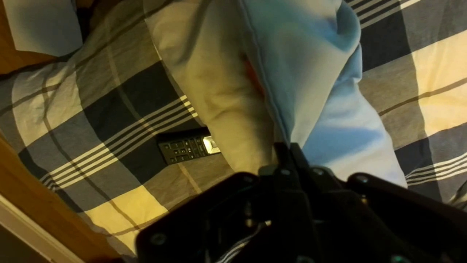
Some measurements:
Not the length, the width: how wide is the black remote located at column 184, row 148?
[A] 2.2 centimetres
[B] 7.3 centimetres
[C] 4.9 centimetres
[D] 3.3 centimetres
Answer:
[C] 4.9 centimetres
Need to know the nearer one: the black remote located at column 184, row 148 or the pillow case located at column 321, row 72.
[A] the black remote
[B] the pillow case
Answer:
[B] the pillow case
